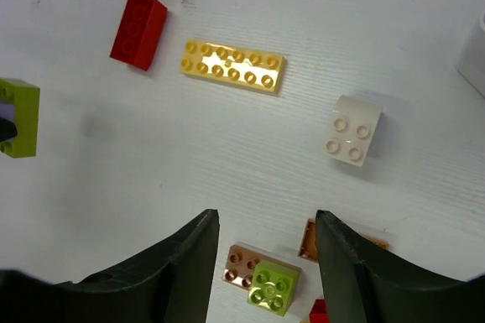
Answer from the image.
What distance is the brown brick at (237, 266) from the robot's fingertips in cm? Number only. 15.1
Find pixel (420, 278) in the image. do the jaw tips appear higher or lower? higher
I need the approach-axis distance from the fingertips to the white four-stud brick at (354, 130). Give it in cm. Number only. 8.8
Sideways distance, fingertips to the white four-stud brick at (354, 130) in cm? right 6.0
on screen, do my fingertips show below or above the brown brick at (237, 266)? above
